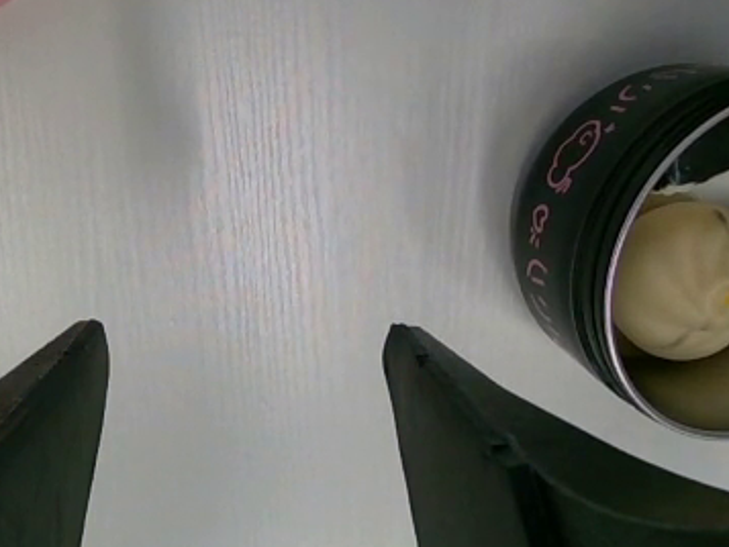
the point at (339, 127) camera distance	0.270 m
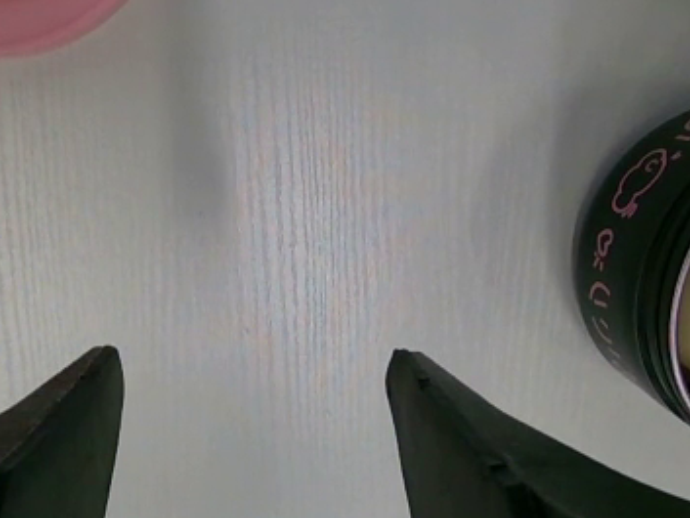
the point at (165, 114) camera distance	0.253 m
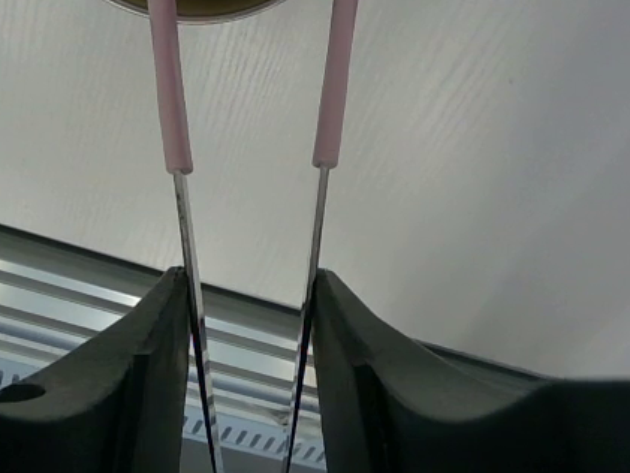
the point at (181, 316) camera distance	0.118 m
